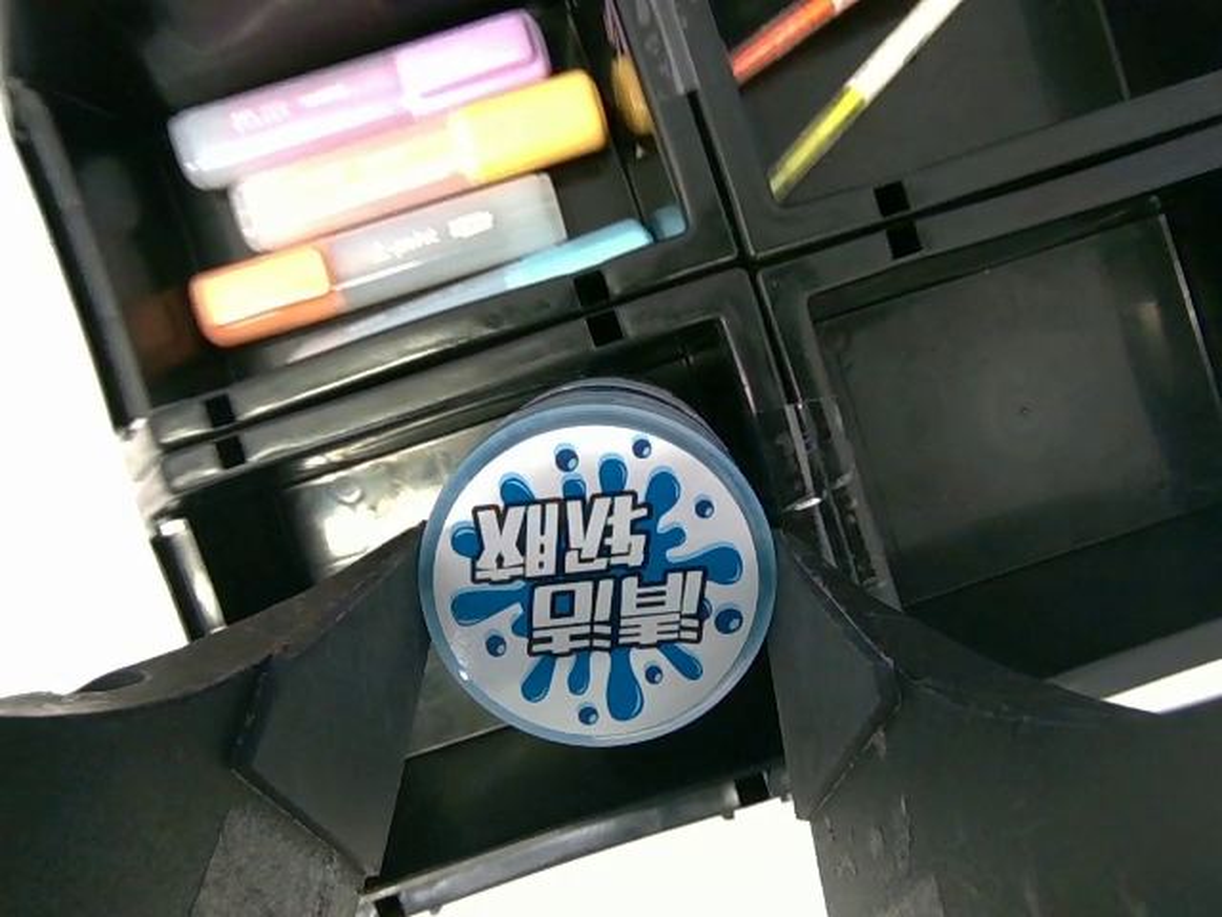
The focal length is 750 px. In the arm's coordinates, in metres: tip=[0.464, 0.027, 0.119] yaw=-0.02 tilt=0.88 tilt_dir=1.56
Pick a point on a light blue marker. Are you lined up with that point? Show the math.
Light blue marker: at (583, 247)
Where the gripper would land if lowered straight down: (598, 549)
Gap right in the picture: about -0.010 m
Gap up in the picture: about 0.083 m
Picture right, in the arm's axes = (cos(yaw), sin(yaw)) = (cos(-0.02), sin(-0.02)) = (1.000, -0.020)
Picture up, in the arm's axes = (-sin(yaw), cos(yaw)) = (0.020, 1.000)
Move = gap right * picture right + gap up * picture up = -0.010 * (1.000, -0.020) + 0.083 * (0.020, 1.000) = (-0.008, 0.083) m
Target = tip + move = (0.464, 0.027) + (-0.008, 0.083) = (0.456, 0.110) m
Distance to move = sqrt((-0.008)^2 + 0.083^2) = 0.083 m
Lined up (within 0.02 m)? 0.083 >= 0.02, so no
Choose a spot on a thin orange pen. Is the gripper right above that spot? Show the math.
Thin orange pen: at (770, 42)
Where the gripper would land if lowered straight down: (598, 549)
Gap right in the picture: about 0.049 m
Gap up in the picture: about 0.148 m
Picture right, in the arm's axes = (cos(yaw), sin(yaw)) = (cos(-0.02), sin(-0.02)) = (1.000, -0.020)
Picture up, in the arm's axes = (-sin(yaw), cos(yaw)) = (0.020, 1.000)
Move = gap right * picture right + gap up * picture up = 0.049 * (1.000, -0.020) + 0.148 * (0.020, 1.000) = (0.052, 0.147) m
Target = tip + move = (0.464, 0.027) + (0.052, 0.147) = (0.516, 0.174) m
Distance to move = sqrt(0.052^2 + 0.147^2) = 0.156 m
Lined up (within 0.02 m)? 0.156 >= 0.02, so no
